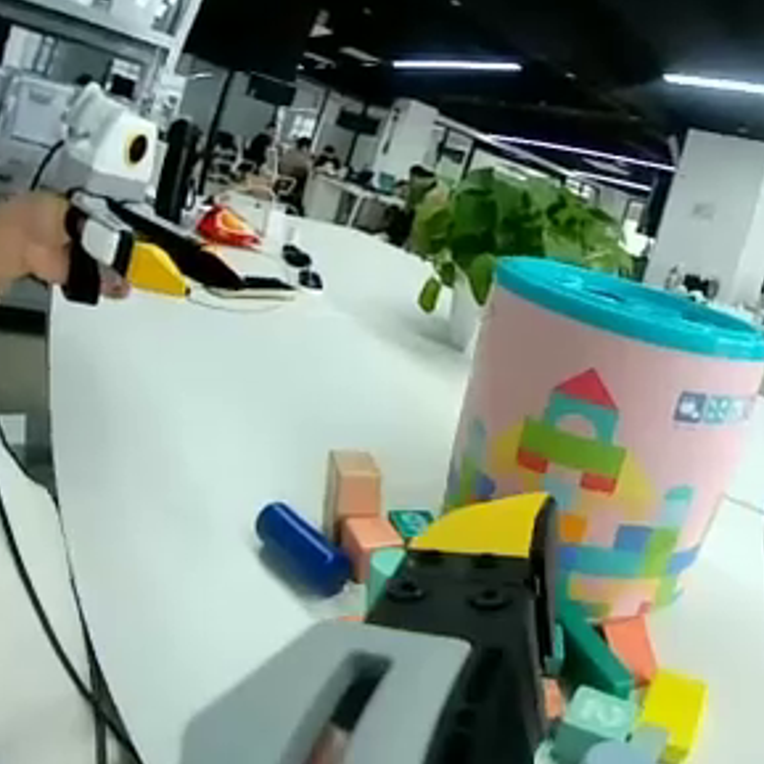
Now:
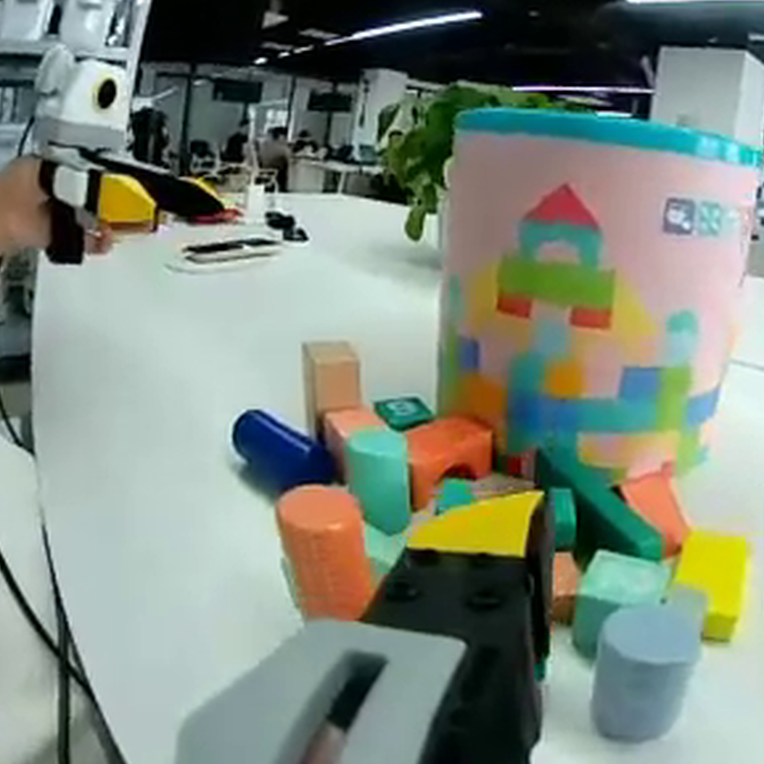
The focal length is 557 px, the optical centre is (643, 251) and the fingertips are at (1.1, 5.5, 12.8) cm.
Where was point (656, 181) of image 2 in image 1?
[674, 376]
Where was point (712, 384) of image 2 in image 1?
[695, 542]
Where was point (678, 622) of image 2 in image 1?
[639, 756]
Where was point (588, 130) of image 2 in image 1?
[619, 323]
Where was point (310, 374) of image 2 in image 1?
[334, 480]
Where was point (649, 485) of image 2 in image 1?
[627, 626]
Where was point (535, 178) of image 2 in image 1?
[566, 358]
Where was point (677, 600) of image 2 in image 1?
[641, 736]
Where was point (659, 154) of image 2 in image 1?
[680, 353]
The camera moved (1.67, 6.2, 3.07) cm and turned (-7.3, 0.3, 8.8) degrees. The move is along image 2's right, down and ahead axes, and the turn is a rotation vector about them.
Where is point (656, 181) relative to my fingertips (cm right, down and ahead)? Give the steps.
Match in image 1: (674, 376)
Lens distortion: small
Without the rotation = (674, 376) rotated by (7.3, -0.3, -8.8) degrees = (684, 298)
Parallax in y = 298 - 181 = 117 px
Pixels from centre = 298 - 251 = 47 px
Depth = (focal length * move down - pixels from centre * move ahead) / parallax = (557 * 6.2 - 47 * 3.07) / 117 = (3453.4 - 144.29) / 117 = 3309.11 / 117 = 28.3 cm
Right of the camera = (x - centre x) * depth / focal length = (656 - 643) * 28.3 / 557 = 0.7 cm
Down from the camera = (y - centre y) * depth / focal length = (181 - 251) * 28.3 / 557 = -3.6 cm
Offset = (right, down, depth) - fingertips = (0.7, -3.6, 28.3) - (1.1, 5.5, 12.8) = (-0.4, -9.1, 15.5) cm
Would the fingertips close on that exact spot? no
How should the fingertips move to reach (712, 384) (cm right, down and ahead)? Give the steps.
Match in image 1: (695, 542)
Lens distortion: too large to triangulate
Estimated depth ≈ 32.1 cm
Right of the camera ≈ 4.1 cm
Down from the camera ≈ 7.9 cm
Offset = (right, down, depth) - fingertips = (4.1, 7.9, 32.1) - (1.1, 5.5, 12.8) = (3.0, 2.4, 19.3) cm
Would the fingertips close on that exact spot? no
